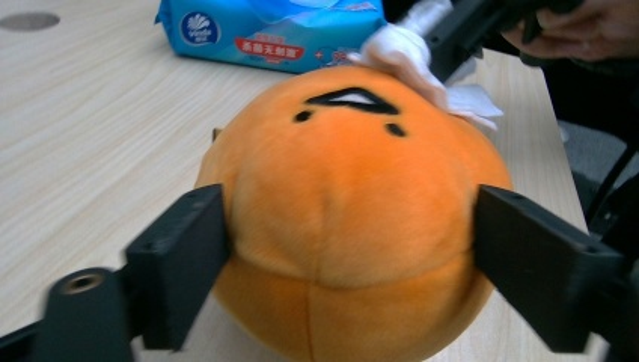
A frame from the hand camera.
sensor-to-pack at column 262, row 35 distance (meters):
0.28
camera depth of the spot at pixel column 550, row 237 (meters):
0.06
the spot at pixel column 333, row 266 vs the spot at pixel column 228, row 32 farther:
spot at pixel column 228, row 32
